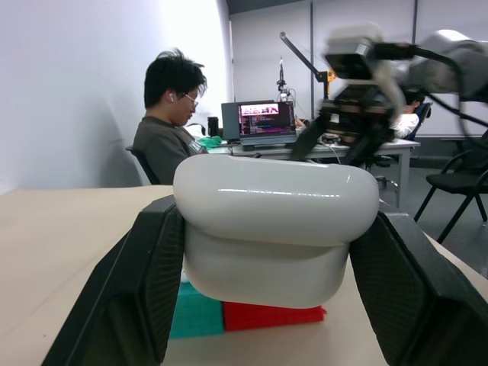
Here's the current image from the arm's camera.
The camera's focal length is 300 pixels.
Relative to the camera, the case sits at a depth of 2.9 inches.
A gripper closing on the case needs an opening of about 1.8 inches.
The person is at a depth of 43.3 inches.
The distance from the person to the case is 42.7 inches.
